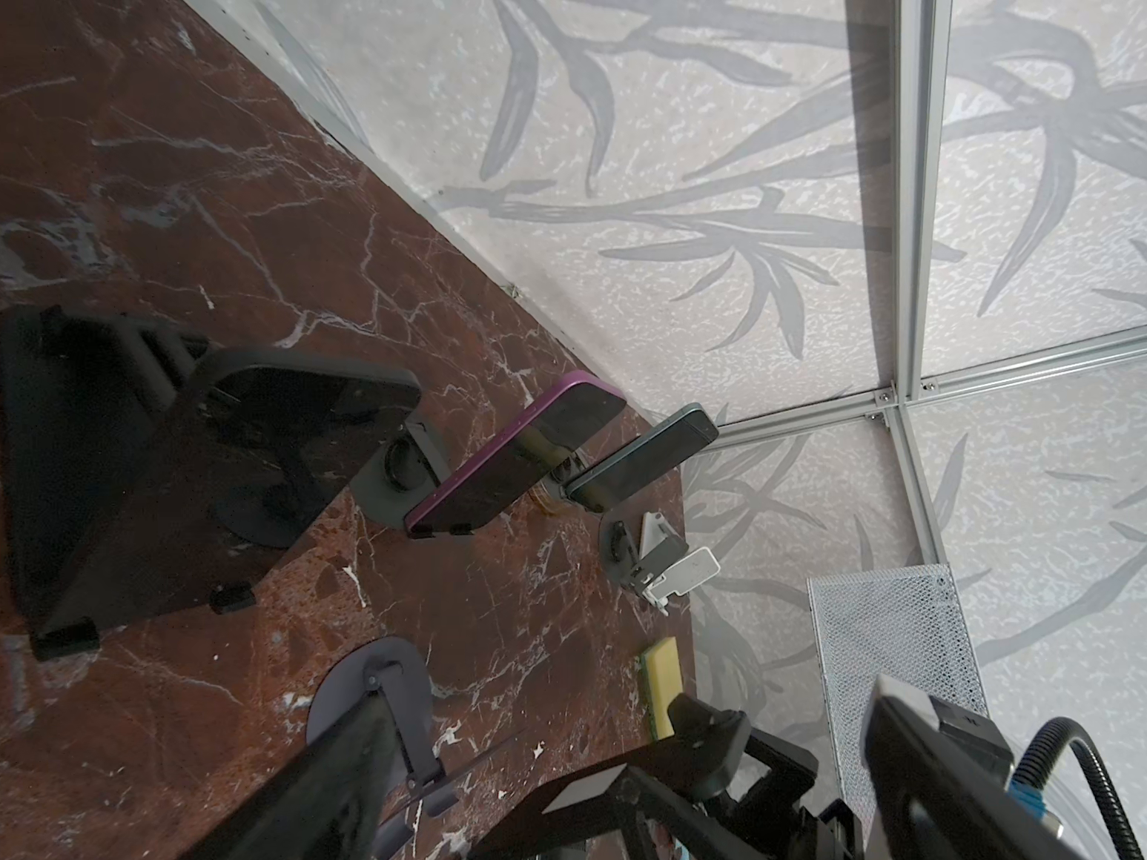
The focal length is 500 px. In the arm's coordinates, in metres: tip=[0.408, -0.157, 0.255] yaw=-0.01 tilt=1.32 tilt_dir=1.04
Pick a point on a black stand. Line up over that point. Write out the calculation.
Black stand: pixel (180, 450)
Going straight down, the gripper lands at: (45, 746)
Gap right in the picture ≈ -0.041 m (measured parallel to the ground, though from here the point appears right of the landing spot)
Gap up in the picture ≈ 0.068 m
Picture right, in the arm's axes = (cos(yaw), sin(yaw)) = (cos(-0.01), sin(-0.01)) = (1.000, -0.010)
Picture up, in the arm's axes = (-sin(yaw), cos(yaw)) = (0.010, 1.000)
Move = gap right × picture right + gap up × picture up = -0.041 × (1.000, -0.010) + 0.068 × (0.010, 1.000) = (-0.040, 0.068) m
New position = tip + move = (0.408, -0.157) + (-0.040, 0.068) = (0.368, -0.089) m
Length of the move = √((-0.040)² + 0.068²) = 0.079 m
Lined up to begin with (within 0.02 m)? 0.079 ≥ 0.02, so no
